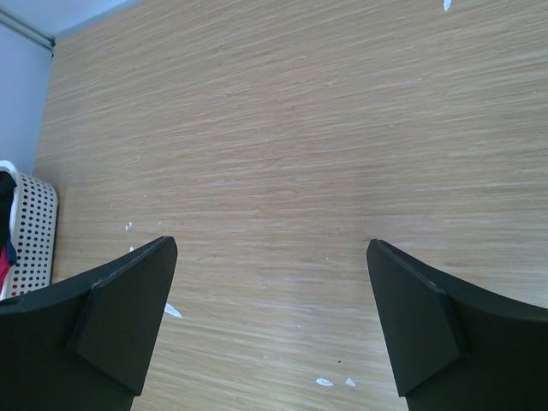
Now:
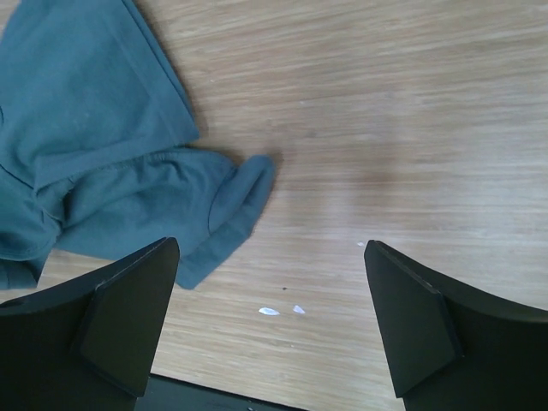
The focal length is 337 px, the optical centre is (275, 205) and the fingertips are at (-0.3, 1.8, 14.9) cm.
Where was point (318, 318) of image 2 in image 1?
[367, 391]
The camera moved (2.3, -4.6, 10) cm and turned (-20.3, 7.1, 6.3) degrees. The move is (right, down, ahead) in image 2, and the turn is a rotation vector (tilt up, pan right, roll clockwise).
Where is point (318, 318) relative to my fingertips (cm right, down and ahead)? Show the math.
Same point in image 1: (367, 391)
Lens distortion: small
Without the rotation = (367, 391) rotated by (20.3, -7.1, -6.3) degrees = (327, 246)
Parallax in y = 246 - 318 = -72 px
Pixels from centre = 246 - 205 = 41 px
Depth = (focal length * move down - pixels from centre * move ahead) / parallax = (337 * (-4.6) - 41 * 10) / (-72) = (-1550.2 - 410) / (-72) = -1960.2 / (-72) = 27.2 cm
Right of the camera = (x - centre x) * depth / focal length = (318 - 275) * 27.2 / 337 = 3.5 cm
Down from the camera = (y - centre y) * depth / focal length = (318 - 205) * 27.2 / 337 = 9.1 cm
Offset = (right, down, depth) - fingertips = (3.5, 9.1, 27.2) - (-0.3, 1.8, 14.9) = (3.8, 7.3, 12.3) cm
Between the fingers? no
